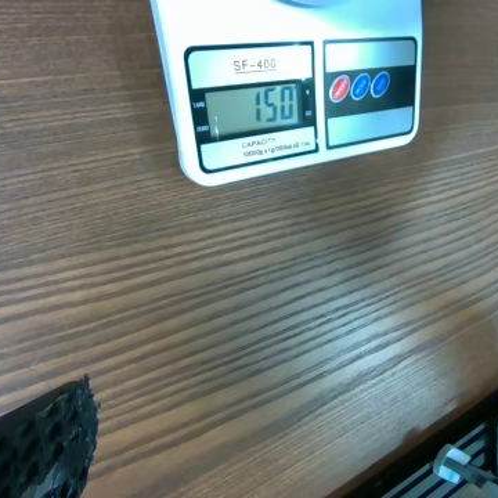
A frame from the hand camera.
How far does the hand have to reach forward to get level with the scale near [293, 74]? 16.4 centimetres
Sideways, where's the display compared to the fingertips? 3.1 centimetres to the left
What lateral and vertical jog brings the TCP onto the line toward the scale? 1.0 centimetres to the left and 5.3 centimetres up
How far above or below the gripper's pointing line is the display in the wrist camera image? 3.8 centimetres up
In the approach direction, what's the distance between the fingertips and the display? 14.9 centimetres
